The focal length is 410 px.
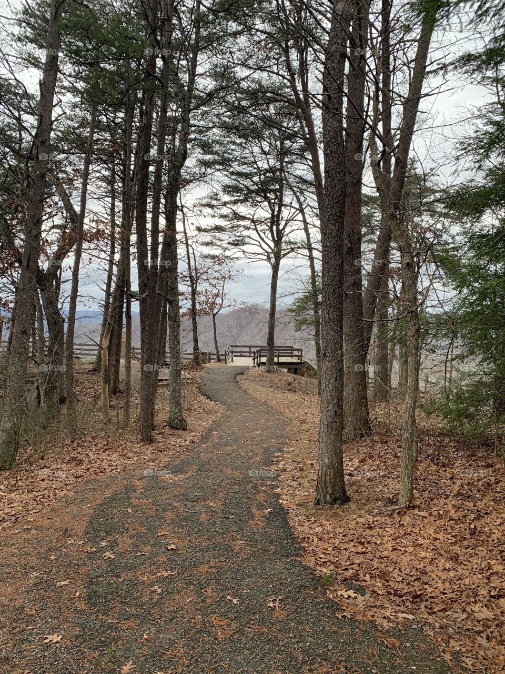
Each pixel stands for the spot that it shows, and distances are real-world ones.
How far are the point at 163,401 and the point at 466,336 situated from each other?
11686 millimetres

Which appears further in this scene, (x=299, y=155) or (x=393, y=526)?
(x=299, y=155)

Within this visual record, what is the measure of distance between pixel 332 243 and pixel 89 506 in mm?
5386

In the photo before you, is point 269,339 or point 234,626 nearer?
point 234,626

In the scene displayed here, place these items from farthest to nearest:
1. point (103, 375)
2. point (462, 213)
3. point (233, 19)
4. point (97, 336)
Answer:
point (97, 336), point (103, 375), point (233, 19), point (462, 213)

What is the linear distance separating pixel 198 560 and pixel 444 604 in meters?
2.59

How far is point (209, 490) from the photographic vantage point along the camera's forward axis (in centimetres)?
699

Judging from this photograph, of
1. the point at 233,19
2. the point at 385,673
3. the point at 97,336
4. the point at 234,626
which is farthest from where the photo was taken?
the point at 97,336

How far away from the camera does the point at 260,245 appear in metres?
21.2

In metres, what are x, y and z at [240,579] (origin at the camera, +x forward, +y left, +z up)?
(4.34, 0.13, -2.57)

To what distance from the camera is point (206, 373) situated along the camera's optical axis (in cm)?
2191

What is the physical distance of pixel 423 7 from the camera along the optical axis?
441 centimetres

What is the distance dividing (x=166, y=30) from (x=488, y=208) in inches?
322

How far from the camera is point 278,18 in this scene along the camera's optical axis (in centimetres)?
687

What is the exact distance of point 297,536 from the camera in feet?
17.4

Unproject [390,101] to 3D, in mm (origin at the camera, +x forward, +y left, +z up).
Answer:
(7484, -2512, 4299)

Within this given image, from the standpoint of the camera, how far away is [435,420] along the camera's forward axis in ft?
31.6

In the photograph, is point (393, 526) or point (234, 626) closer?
point (234, 626)

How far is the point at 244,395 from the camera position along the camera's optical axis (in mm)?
16688

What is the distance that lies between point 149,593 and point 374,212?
41.0ft

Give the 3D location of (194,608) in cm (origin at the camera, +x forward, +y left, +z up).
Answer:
(388, 55, -257)

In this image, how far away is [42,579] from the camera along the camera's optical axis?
437cm

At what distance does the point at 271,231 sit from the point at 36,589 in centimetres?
1881
